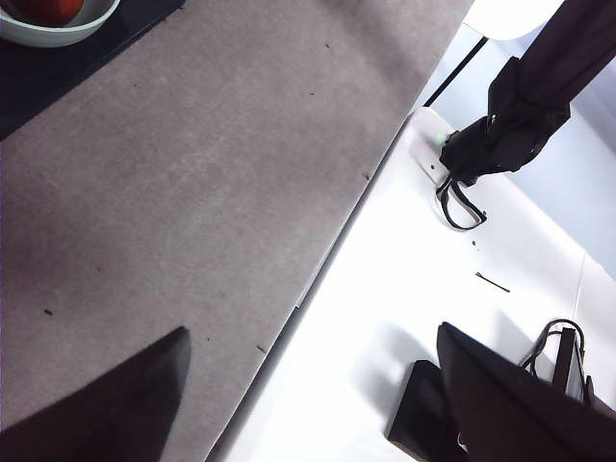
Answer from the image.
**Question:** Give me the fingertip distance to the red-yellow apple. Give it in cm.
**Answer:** ~33.0 cm

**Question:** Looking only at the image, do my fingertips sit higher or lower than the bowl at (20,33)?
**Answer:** lower

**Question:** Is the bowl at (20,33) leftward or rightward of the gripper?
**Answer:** left

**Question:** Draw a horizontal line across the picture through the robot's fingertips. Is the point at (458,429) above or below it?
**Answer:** below

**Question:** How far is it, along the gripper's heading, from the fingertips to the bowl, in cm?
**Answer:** ~22.0 cm

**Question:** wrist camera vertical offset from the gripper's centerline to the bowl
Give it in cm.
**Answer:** up 9.4 cm

